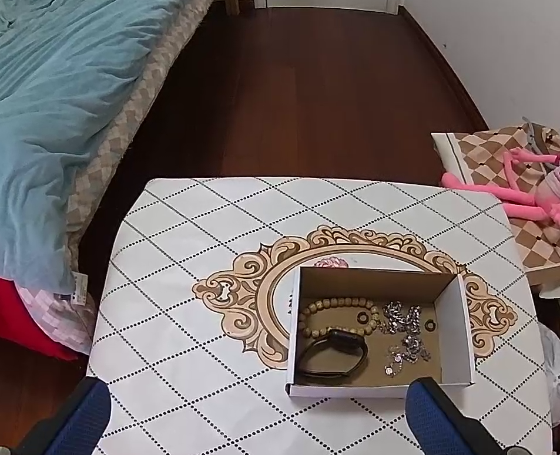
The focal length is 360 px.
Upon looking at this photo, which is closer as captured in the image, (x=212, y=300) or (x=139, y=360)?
(x=139, y=360)

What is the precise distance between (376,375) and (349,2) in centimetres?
237.2

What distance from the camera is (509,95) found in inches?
39.92

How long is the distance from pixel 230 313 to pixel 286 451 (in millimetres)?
167

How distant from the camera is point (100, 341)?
376mm

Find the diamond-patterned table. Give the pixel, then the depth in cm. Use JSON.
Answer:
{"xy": [224, 432], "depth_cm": 31.9}

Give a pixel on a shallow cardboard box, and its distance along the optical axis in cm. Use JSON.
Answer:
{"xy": [453, 339], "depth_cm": 33.8}

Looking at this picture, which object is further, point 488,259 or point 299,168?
point 299,168

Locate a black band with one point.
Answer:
(332,357)

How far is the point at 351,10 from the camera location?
6.778 feet

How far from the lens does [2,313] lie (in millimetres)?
486

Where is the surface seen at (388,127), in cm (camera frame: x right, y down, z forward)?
(41.6, -38.9, 130.7)

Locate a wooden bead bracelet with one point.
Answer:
(327,309)

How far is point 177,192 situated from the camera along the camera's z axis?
1.675 ft

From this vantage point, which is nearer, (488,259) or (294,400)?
(294,400)

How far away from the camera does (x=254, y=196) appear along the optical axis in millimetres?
501

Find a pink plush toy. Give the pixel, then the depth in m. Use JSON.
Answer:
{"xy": [542, 181], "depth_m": 0.792}

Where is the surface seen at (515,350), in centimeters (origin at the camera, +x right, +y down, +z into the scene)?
(29.7, 14.1, 36.1)

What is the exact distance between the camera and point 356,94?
1431mm

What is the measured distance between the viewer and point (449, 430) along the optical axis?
77 millimetres

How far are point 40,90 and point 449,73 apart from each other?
5.364ft

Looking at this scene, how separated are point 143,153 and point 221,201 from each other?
0.871m
